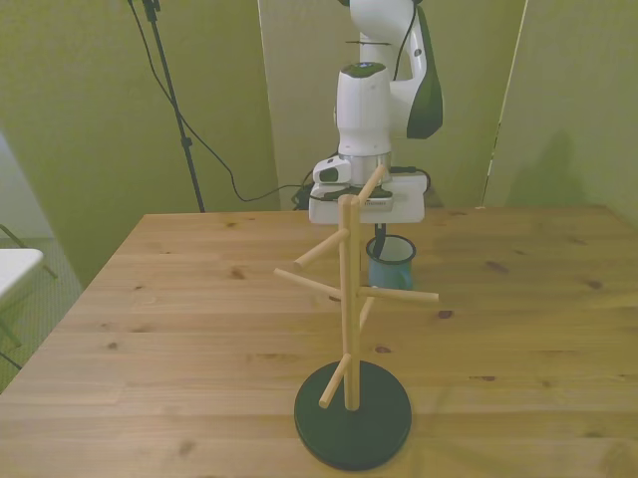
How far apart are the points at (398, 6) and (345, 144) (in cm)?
29.3
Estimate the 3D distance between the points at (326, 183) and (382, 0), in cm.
35.2
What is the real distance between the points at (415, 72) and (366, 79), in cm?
16.3
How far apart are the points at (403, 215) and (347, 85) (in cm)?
23.2
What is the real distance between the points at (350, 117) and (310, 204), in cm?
16.3
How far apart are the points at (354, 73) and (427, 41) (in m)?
0.20
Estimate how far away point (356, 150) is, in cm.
60.6
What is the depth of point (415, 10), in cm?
69.5
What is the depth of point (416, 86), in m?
0.64
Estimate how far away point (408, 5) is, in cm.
69.5
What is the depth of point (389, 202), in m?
0.66
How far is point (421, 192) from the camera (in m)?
0.65
